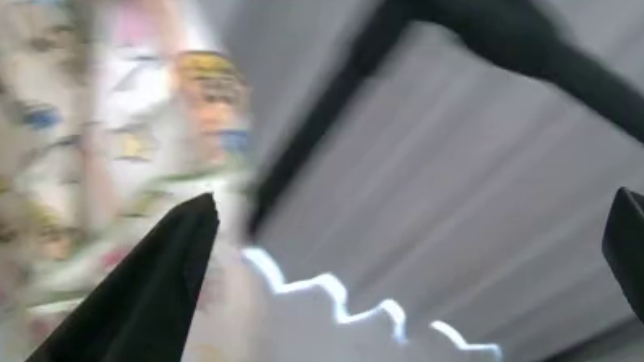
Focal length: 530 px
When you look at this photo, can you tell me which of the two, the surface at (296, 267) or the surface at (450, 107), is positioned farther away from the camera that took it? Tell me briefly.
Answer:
The surface at (296, 267), by depth.
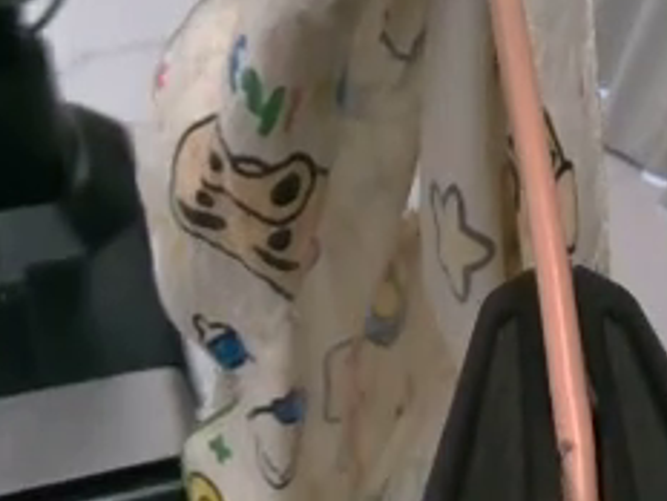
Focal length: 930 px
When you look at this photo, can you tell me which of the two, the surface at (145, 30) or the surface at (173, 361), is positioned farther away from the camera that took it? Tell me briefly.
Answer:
The surface at (145, 30), by depth.
